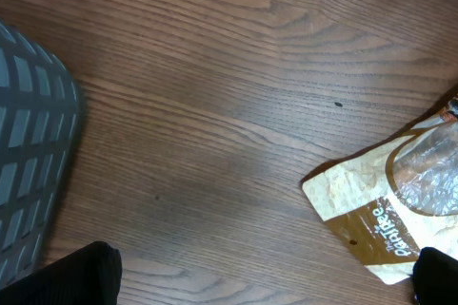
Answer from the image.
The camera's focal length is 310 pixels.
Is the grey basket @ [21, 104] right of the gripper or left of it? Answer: left
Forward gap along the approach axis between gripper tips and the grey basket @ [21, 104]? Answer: 10.6 cm
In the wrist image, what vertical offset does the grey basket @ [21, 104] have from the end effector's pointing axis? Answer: up by 1.7 cm
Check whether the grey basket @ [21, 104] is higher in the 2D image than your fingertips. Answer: yes
